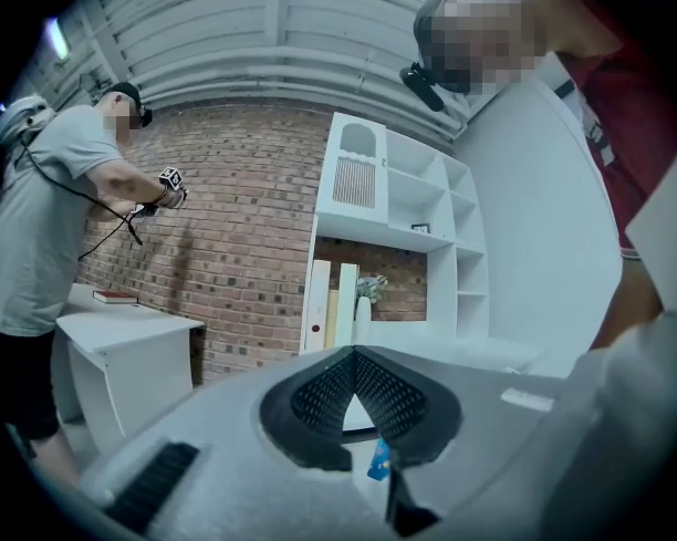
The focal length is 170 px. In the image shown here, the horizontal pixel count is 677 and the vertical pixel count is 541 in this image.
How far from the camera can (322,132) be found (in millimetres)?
1044

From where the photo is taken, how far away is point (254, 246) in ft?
2.810

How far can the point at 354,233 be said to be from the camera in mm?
815

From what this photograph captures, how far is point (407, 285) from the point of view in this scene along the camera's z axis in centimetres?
100.0

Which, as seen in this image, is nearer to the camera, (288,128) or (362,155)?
(362,155)

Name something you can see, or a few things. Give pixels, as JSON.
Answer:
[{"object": "blue box", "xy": [379, 458]}]

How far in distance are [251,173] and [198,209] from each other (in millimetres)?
395

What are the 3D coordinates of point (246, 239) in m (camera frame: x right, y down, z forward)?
(-0.509, -0.168, 0.852)

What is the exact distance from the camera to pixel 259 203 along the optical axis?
35.10 inches

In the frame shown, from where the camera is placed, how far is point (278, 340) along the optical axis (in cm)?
81.5

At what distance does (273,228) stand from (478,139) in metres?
2.010

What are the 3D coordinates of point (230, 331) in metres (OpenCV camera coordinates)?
(-0.568, 0.320, 0.774)

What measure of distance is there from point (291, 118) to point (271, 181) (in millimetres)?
649

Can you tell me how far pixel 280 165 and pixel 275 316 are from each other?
92.7 centimetres

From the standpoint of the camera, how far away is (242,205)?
87.1cm

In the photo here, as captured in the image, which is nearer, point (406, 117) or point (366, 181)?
point (366, 181)

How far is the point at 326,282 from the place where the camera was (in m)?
0.581
